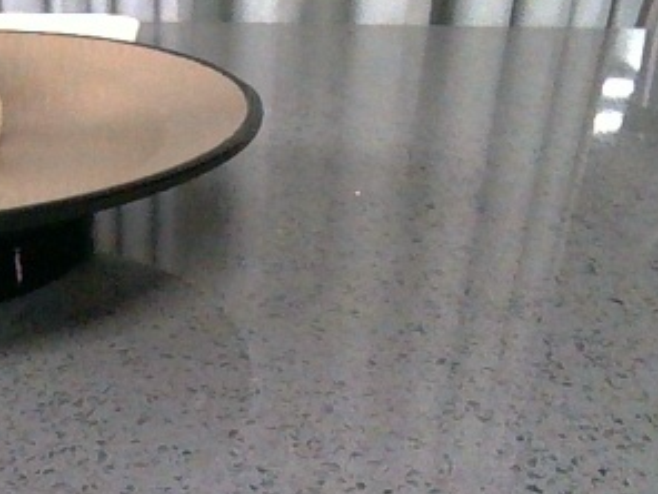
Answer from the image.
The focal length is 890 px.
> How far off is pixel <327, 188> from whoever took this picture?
I'd estimate 36.7 centimeters.
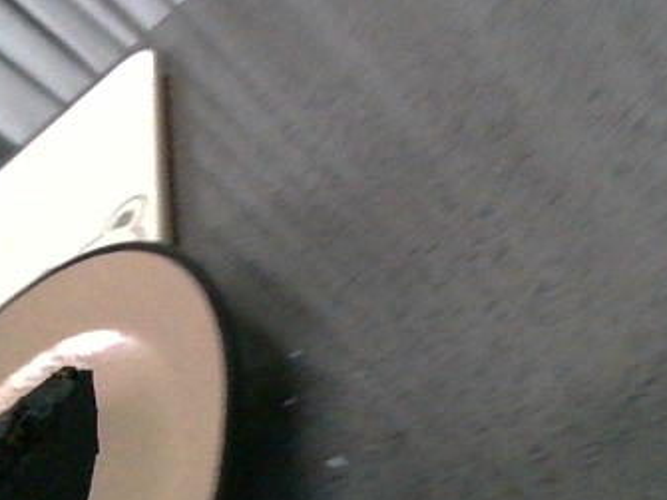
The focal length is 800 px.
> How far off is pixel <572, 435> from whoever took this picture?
I'd estimate 19.2 centimeters.
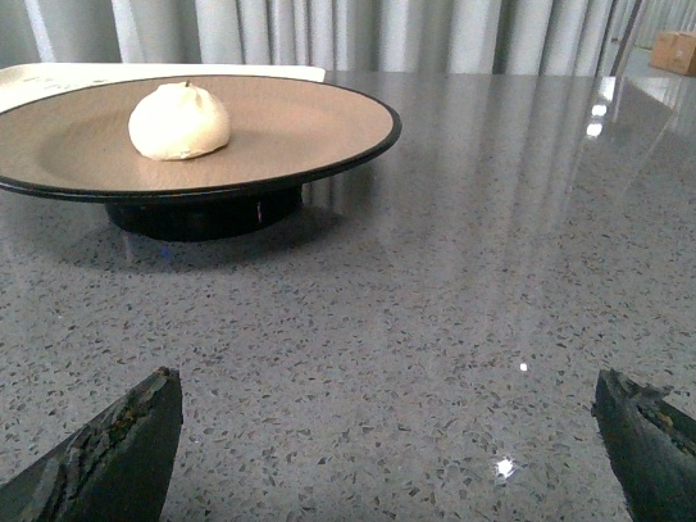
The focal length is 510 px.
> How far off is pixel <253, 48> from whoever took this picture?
I'd estimate 67.6 centimeters.
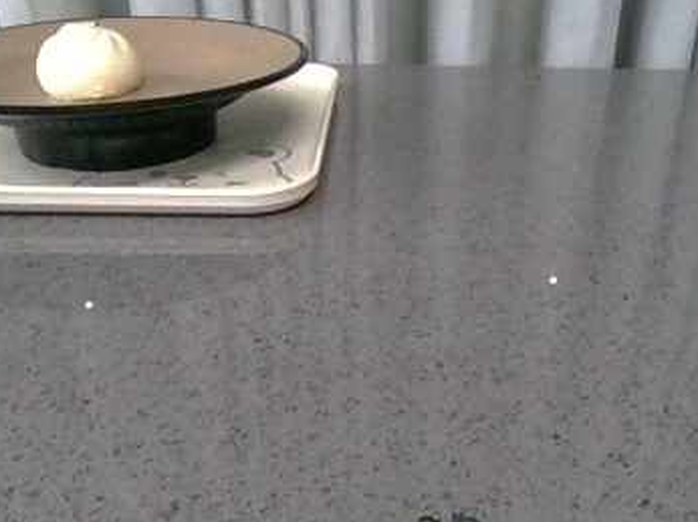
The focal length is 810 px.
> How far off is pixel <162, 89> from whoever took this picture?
I'd estimate 50.5 centimeters.
